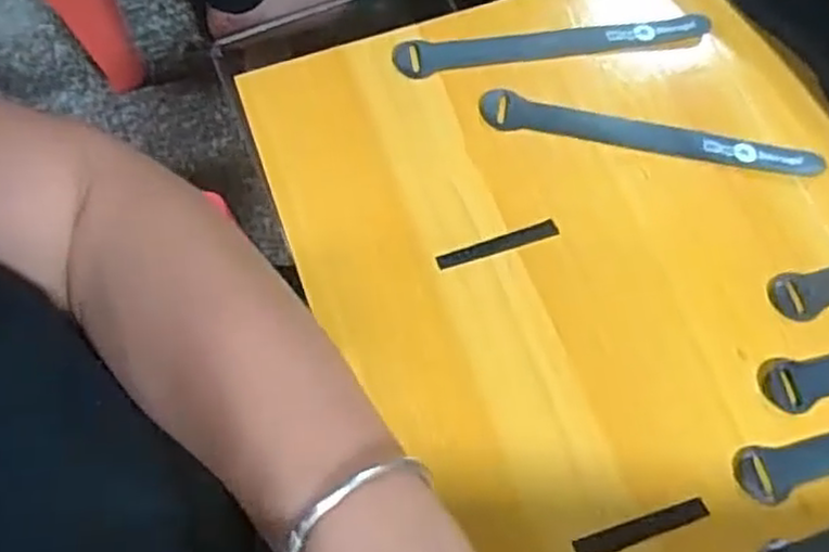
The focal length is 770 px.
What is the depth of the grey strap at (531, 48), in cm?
47.8
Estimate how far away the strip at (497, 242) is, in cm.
43.5
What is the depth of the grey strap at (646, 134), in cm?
45.7
